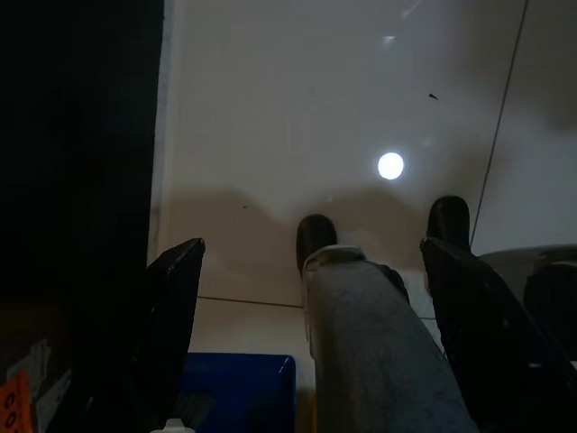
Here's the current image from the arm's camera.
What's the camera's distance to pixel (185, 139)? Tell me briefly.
23.8 inches.
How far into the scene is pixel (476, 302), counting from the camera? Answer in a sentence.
That's 3.2 inches.
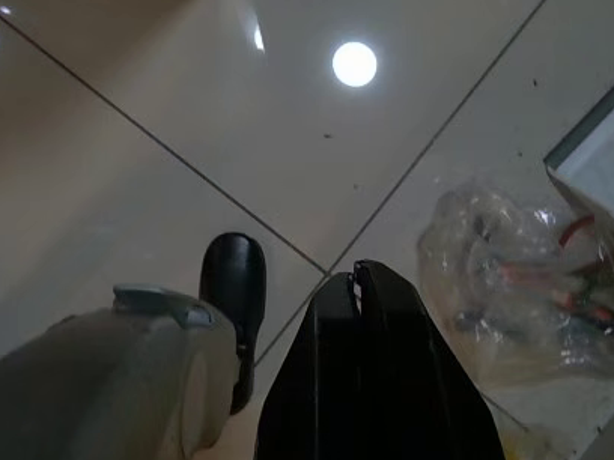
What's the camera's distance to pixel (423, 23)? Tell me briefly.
25.6 inches.
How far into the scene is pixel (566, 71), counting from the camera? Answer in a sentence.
That's 25.8 inches.
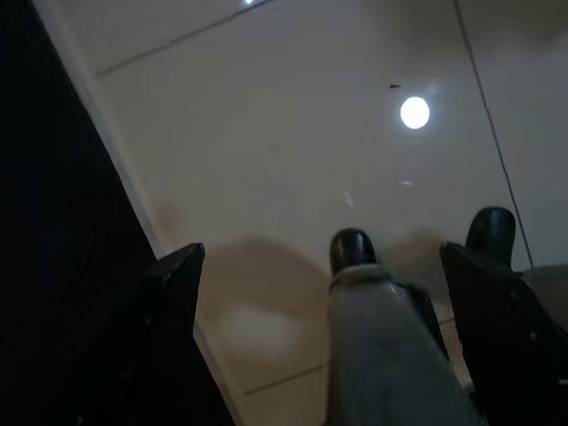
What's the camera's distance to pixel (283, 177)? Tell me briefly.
24.8 inches.
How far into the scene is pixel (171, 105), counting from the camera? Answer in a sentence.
That's 24.4 inches.
